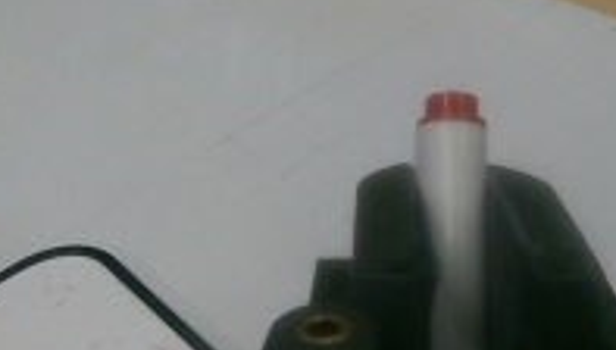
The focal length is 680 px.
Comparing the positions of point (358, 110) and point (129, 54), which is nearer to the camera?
point (358, 110)

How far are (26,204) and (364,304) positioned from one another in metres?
0.17

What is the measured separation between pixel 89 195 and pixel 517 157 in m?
0.14

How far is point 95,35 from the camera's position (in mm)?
305

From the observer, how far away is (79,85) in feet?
0.90

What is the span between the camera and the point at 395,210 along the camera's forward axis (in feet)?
0.29

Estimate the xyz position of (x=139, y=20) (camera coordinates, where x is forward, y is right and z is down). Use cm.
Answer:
(31.3, -7.3, -6.8)

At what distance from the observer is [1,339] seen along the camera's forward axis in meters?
0.18

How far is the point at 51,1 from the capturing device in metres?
0.34

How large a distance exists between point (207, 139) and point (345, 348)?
0.18 m

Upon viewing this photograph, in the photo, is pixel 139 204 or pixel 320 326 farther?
pixel 139 204

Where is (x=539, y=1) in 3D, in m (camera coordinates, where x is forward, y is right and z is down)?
(0.284, 0.099, -0.074)

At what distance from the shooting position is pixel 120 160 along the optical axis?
9.23 inches

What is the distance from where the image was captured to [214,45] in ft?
0.94

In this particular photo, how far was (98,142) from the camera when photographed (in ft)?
0.80

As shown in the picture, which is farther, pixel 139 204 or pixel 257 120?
pixel 257 120

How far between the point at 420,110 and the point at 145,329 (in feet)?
0.39

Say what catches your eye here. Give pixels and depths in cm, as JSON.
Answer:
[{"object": "marker", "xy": [451, 301], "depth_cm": 9.2}]
